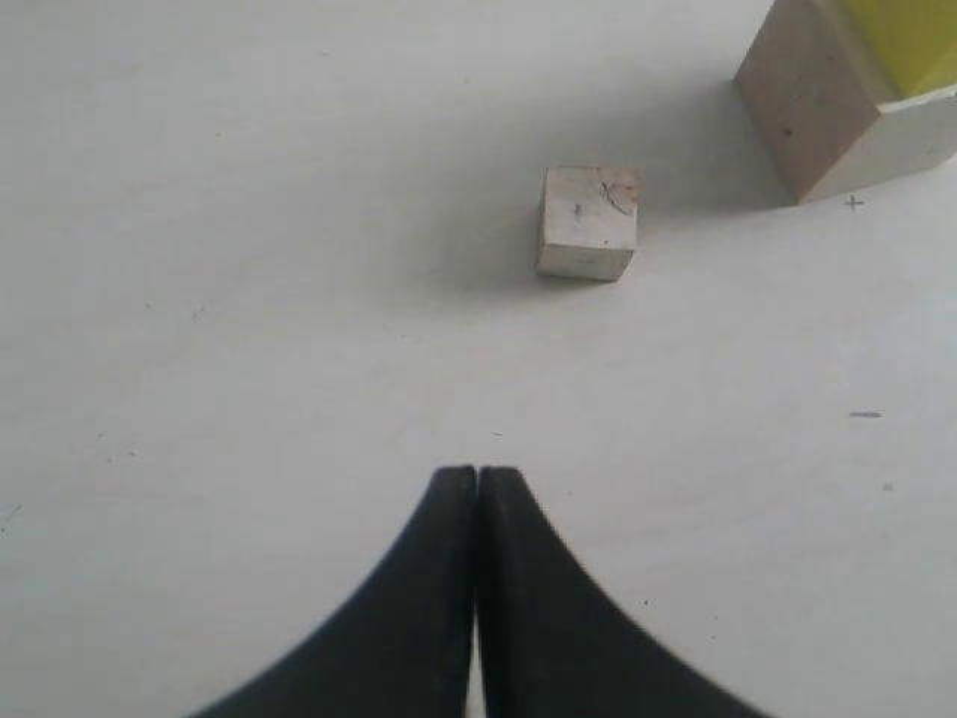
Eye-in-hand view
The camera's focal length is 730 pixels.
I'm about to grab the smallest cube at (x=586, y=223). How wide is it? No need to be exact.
4 centimetres.
